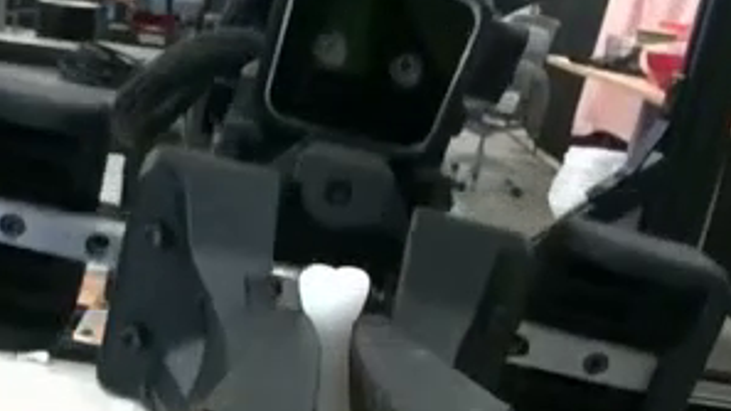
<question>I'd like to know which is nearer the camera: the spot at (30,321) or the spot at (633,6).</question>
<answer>the spot at (30,321)</answer>
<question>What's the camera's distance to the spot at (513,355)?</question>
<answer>19.4 centimetres</answer>
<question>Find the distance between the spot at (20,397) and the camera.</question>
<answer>54.5 centimetres</answer>
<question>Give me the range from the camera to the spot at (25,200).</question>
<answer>17.1 centimetres</answer>
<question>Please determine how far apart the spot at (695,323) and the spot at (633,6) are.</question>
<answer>395.6 centimetres</answer>
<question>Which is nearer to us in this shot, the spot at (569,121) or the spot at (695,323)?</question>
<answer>the spot at (695,323)</answer>
